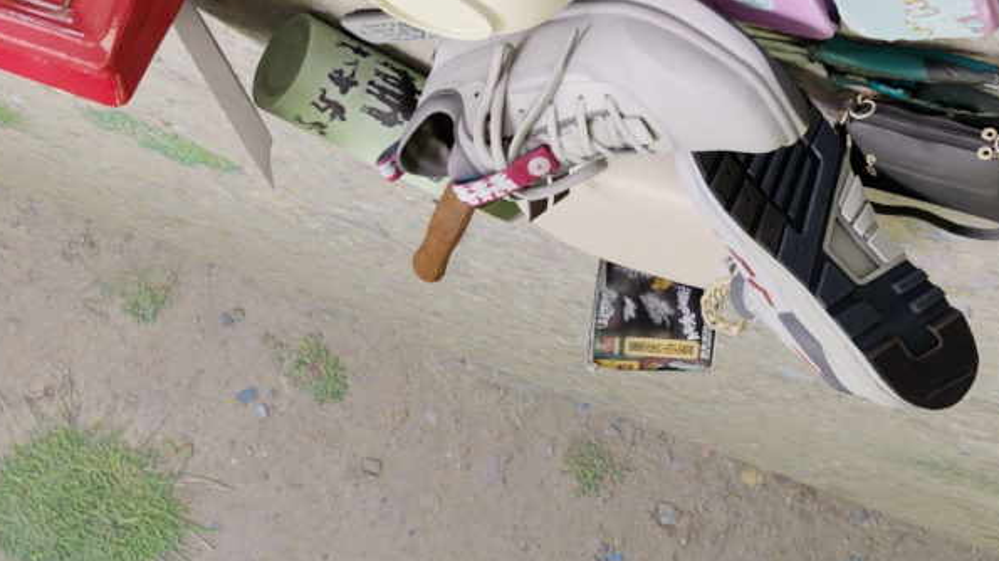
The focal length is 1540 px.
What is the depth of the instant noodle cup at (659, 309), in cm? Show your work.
Opposite edges: (590, 335), (714, 335)
Real span parallel to the image plane ≈ 11.0 cm
Span in the image = 714 − 590 = 124 px
Distance = focal length × real span ÷ span in the image = 1540 × 11.0 ÷ 124 = 136.6 cm
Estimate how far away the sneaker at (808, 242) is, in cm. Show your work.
Opposite edges: (782, 82), (977, 373)
Real span parallel to the image plane ≈ 20.3 cm
Span in the image = √((977 − 782)² + (373 − 82)²) = 350 px
Distance = focal length × real span ÷ span in the image = 1540 × 20.3 ÷ 350 = 89.3 cm
